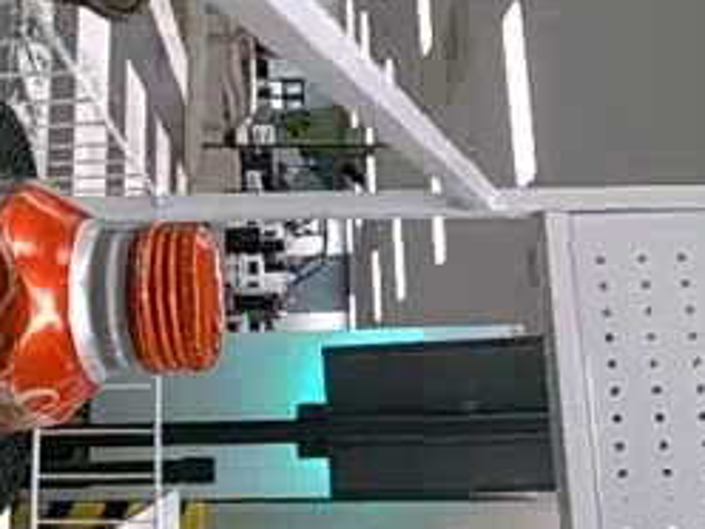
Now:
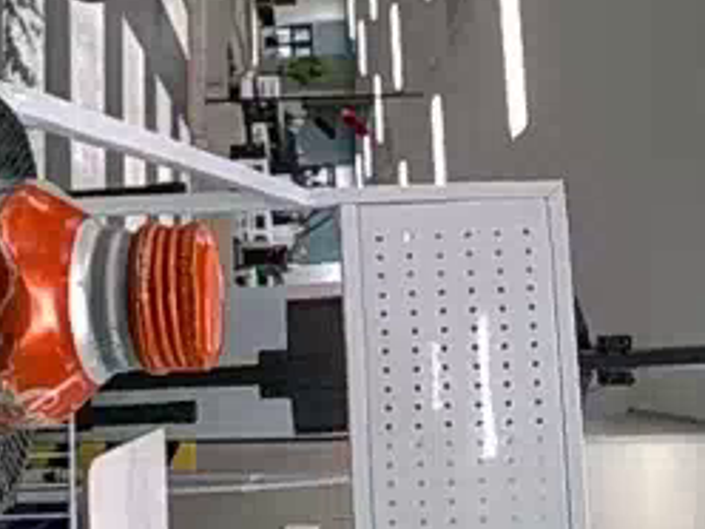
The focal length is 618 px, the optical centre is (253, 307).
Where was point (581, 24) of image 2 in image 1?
[593, 73]
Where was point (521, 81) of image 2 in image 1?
[528, 129]
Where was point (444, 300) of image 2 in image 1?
[699, 344]
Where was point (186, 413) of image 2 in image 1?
[202, 472]
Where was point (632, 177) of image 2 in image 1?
hidden
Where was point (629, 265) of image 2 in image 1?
hidden
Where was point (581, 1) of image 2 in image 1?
[593, 50]
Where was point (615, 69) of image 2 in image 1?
[633, 117]
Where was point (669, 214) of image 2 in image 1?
hidden
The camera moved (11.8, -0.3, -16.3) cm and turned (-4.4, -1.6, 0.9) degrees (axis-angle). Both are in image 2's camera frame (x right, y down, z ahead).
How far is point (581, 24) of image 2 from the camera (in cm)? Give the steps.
In image 1: (593, 73)
Lens distortion: small
Corrected for the turn = (593, 73) rotated by (4.4, 1.6, -0.9) degrees = (624, 7)
Parallax in x = 624 - 581 = 43 px
Pixels from centre = 624 - 253 = 371 px
Depth = (focal length · move right - pixels from centre · move ahead) / parallax = (618 · 11.8 - 371 · (-16.3)) / 43 = (7292.4 - (-6047.3)) / 43 = 13339.7 / 43 = 310.2 cm
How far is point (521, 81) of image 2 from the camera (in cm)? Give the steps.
In image 1: (528, 129)
Lens distortion: small
Corrected for the turn = (528, 129) rotated by (4.4, 1.6, -0.9) degrees = (553, 69)
Parallax in x = 553 - 521 = 32 px
Pixels from centre = 553 - 253 = 300 px
Depth = (focal length · move right - pixels from centre · move ahead) / parallax = (618 · 11.8 - 300 · (-16.3)) / 32 = (7292.4 - (-4890)) / 32 = 12182.4 / 32 = 380.7 cm
